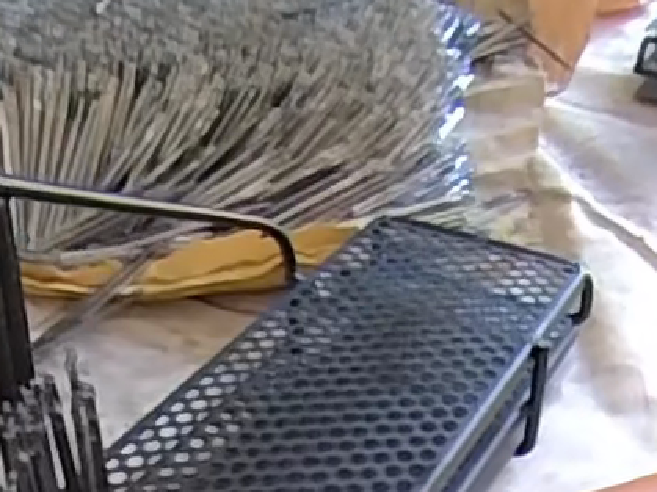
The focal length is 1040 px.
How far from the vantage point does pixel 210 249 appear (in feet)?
2.27

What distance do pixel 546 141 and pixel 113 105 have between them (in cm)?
40.1

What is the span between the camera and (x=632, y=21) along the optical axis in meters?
1.25

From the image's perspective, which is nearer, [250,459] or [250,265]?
[250,459]

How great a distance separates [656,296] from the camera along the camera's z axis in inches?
28.60

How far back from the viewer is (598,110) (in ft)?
3.35

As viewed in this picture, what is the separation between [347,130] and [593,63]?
1.385ft

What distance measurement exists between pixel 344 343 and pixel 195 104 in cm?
32.5

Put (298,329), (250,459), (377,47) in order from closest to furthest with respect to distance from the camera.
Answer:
(250,459), (298,329), (377,47)

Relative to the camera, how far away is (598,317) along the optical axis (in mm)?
672

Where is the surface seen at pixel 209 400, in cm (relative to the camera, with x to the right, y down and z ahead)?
(-5.7, 7.5, 50.7)

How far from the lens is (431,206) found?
81.5 cm

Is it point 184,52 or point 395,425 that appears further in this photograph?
point 184,52

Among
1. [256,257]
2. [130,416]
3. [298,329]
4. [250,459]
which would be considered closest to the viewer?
[250,459]

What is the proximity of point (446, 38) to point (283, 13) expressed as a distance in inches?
8.78

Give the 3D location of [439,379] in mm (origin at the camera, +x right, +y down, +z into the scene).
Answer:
(57, 68, 519)

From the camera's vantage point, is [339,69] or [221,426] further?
[339,69]

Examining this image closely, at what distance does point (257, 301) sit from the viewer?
28.59 inches

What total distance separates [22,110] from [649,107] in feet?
2.00

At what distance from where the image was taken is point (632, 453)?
0.58 m

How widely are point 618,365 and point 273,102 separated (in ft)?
1.15

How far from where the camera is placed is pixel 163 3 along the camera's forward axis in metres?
0.90

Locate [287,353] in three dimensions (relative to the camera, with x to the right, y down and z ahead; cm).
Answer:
(-2.1, 5.6, 54.1)
